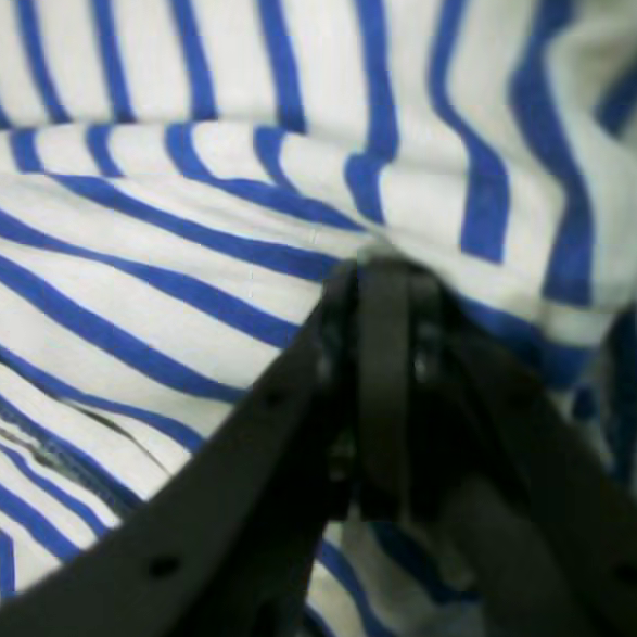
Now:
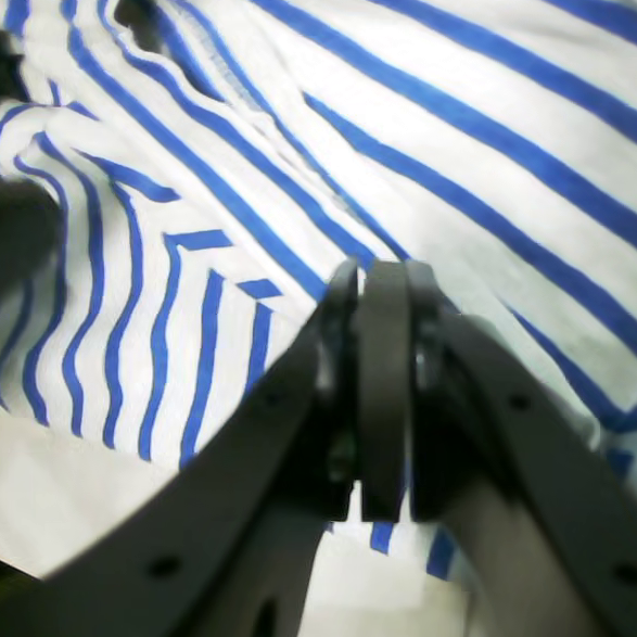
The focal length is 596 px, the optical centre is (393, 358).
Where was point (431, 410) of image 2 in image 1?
on the gripper
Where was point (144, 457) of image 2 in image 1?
out of view
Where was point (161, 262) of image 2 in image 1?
out of view
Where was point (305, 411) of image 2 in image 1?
on the gripper
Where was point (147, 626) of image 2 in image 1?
on the gripper
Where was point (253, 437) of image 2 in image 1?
on the gripper
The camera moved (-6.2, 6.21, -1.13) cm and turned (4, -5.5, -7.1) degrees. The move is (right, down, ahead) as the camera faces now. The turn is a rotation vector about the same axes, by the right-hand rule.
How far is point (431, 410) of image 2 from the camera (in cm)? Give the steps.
Same point in image 1: it moves with the camera, so can't triangulate
Depth by eye ≈ 9.4 cm
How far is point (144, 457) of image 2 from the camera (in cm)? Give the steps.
Same point in image 1: out of view, so can't triangulate
Depth by eye ≈ 21.2 cm
